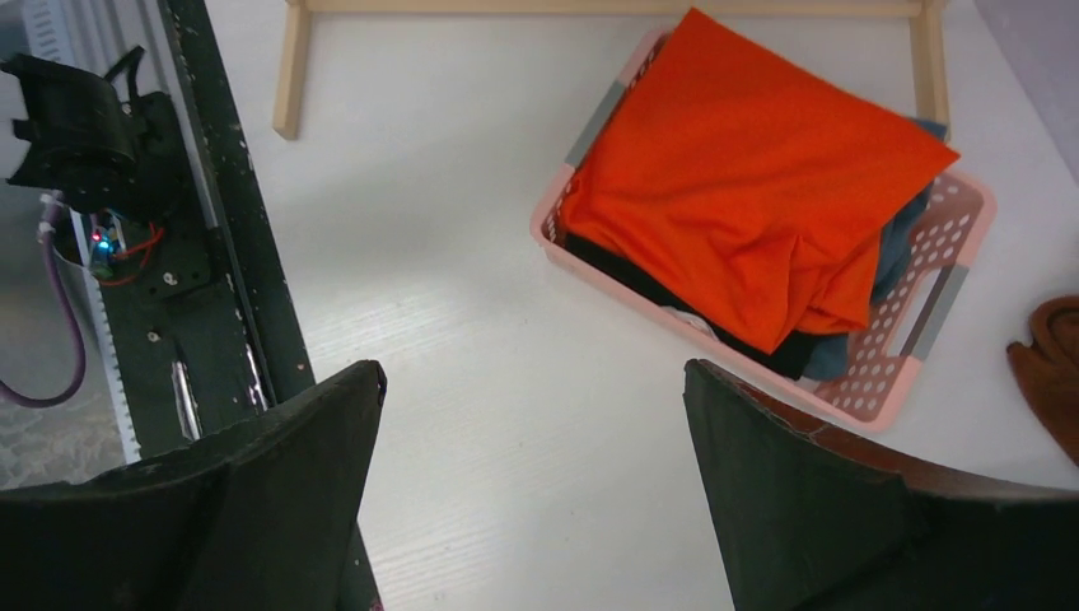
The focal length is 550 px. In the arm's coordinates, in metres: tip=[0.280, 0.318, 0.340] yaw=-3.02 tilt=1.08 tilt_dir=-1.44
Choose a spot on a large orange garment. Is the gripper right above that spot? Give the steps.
Large orange garment: at (751, 172)
Going straight down, the gripper lands at: (537, 401)
Offset right in the image ≈ 0.153 m
Offset up in the image ≈ 0.160 m
Image right, in the arm's axes = (cos(yaw), sin(yaw)) = (cos(-3.02), sin(-3.02)) = (-0.993, -0.121)
Image up, in the arm's axes = (-sin(yaw), cos(yaw)) = (0.121, -0.993)
Move = offset right × image right + offset up × image up = 0.153 × (-0.993, -0.121) + 0.160 × (0.121, -0.993) = (-0.133, -0.177) m
New position = tip + move = (0.280, 0.318) + (-0.133, -0.177) = (0.147, 0.141) m
Distance to move = √((-0.133)² + (-0.177)²) = 0.221 m
Lined up (within 0.02 m)? 0.221 ≥ 0.02, so no
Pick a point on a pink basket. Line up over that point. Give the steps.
Pink basket: at (863, 397)
Going straight down, the gripper lands at: (537, 401)
Offset right in the image ≈ 0.244 m
Offset up in the image ≈ 0.001 m
Image right, in the arm's axes = (cos(yaw), sin(yaw)) = (cos(-3.02), sin(-3.02)) = (-0.993, -0.121)
Image up, in the arm's axes = (-sin(yaw), cos(yaw)) = (0.121, -0.993)
Move = offset right × image right + offset up × image up = 0.244 × (-0.993, -0.121) + 0.001 × (0.121, -0.993) = (-0.242, -0.031) m
New position = tip + move = (0.280, 0.318) + (-0.242, -0.031) = (0.038, 0.287) m
Distance to move = √((-0.242)² + (-0.031)²) = 0.244 m
Lined up before the move (within 0.02 m)? 0.244 ≥ 0.02, so no
